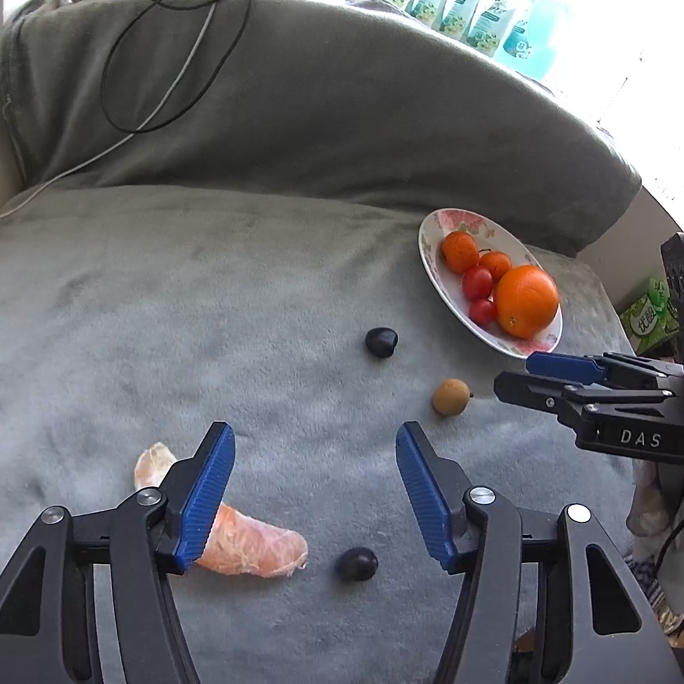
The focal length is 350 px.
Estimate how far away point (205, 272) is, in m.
0.252
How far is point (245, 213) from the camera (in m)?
0.291
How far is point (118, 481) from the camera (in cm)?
16.5
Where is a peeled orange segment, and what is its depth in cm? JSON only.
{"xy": [242, 545], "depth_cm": 15.2}
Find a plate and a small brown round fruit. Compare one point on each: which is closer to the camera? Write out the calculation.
Plate: pixel (490, 235), depth ≈ 34.1 cm
Small brown round fruit: pixel (452, 396), depth ≈ 22.5 cm
Compare the depths: 22.5 < 34.1
Answer: small brown round fruit
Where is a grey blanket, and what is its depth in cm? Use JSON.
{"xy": [108, 322], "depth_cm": 21.2}
